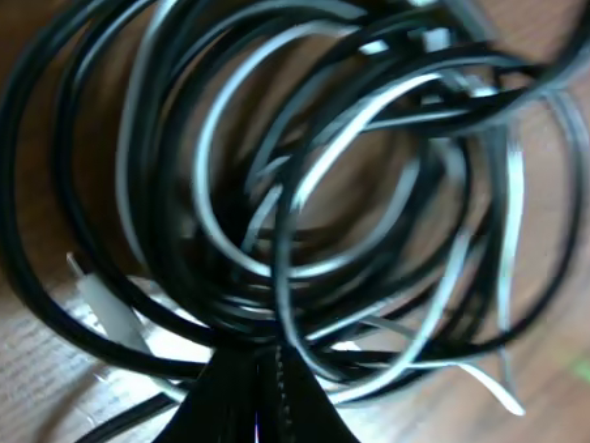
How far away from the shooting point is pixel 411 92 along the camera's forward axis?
0.120 m

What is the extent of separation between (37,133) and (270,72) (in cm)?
5.9

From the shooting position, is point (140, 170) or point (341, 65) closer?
point (140, 170)

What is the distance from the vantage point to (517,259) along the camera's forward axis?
0.190 meters

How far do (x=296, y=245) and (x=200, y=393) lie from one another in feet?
0.214

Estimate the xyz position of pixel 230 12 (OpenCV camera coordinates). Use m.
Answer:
(-0.015, -0.049, 0.098)

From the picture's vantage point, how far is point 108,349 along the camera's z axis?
0.323ft

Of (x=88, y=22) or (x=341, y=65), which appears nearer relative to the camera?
(x=88, y=22)

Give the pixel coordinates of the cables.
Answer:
(293, 180)

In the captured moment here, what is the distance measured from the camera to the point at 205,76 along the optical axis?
0.098 metres

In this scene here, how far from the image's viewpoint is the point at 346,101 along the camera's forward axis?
105 mm

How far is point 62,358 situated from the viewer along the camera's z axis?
105 mm

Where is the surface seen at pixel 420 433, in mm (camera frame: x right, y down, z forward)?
(56, 95, 195)

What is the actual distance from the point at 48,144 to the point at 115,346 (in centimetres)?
5.0

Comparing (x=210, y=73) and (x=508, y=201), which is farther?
(x=508, y=201)

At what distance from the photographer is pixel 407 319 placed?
5.77 inches

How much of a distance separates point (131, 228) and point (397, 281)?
80mm

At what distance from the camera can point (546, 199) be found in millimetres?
187
